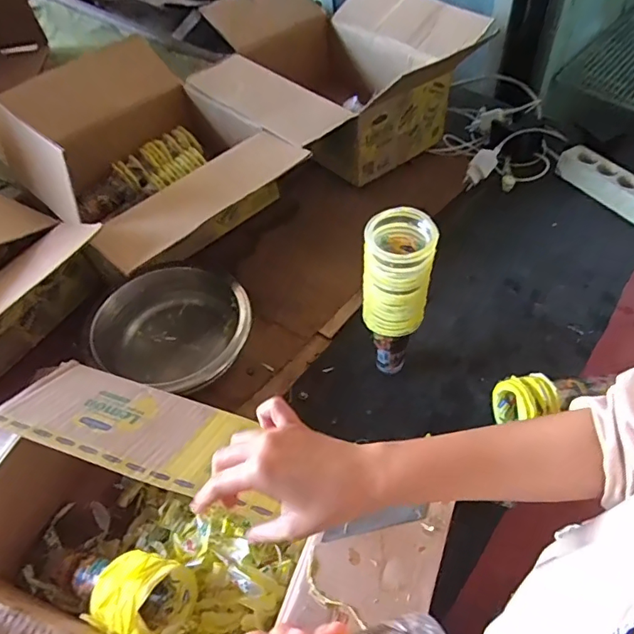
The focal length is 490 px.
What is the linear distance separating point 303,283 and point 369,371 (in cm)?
19.9

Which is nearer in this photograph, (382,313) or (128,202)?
(382,313)

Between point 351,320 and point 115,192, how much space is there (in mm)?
489

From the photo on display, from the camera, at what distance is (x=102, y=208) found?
0.910 metres

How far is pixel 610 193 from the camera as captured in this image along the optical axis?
2.804 feet

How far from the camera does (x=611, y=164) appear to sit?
0.882m

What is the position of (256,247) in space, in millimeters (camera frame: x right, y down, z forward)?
(-99, -110, 850)

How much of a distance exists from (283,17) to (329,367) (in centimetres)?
77.5

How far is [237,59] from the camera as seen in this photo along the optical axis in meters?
0.963

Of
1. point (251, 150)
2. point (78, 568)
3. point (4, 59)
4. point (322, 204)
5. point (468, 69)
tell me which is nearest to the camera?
point (78, 568)

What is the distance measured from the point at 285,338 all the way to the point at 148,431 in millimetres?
294

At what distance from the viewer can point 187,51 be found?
1.209m

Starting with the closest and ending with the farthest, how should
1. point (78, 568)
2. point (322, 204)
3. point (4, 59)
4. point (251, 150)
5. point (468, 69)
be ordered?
point (78, 568) < point (251, 150) < point (322, 204) < point (468, 69) < point (4, 59)

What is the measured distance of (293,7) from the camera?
1078 mm

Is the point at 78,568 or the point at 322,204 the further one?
the point at 322,204

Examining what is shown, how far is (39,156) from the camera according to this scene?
0.712 m

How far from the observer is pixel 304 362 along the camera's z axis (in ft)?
2.393

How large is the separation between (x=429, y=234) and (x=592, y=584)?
359 mm

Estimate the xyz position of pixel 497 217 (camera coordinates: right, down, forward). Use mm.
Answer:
(315, -168, 854)

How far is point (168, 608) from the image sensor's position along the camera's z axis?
46.6cm

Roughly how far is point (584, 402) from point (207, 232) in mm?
668

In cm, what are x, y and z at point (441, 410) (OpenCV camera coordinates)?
(17.2, 13.1, 65.2)

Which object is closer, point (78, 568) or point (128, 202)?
point (78, 568)
